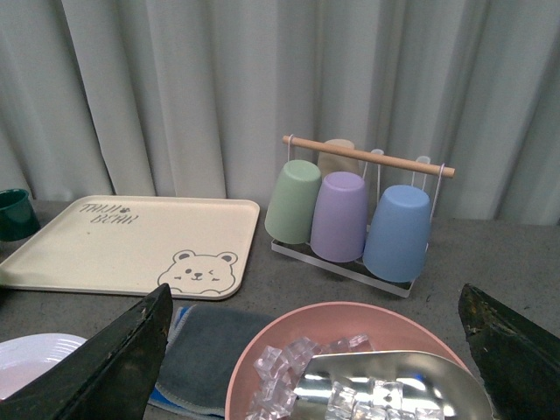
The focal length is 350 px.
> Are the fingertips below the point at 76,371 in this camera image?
no
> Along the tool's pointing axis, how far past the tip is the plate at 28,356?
about 17.6 cm
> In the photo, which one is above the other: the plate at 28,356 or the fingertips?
the fingertips
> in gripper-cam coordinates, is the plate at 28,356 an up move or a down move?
down
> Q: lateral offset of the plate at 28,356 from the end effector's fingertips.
28.9 cm to the left
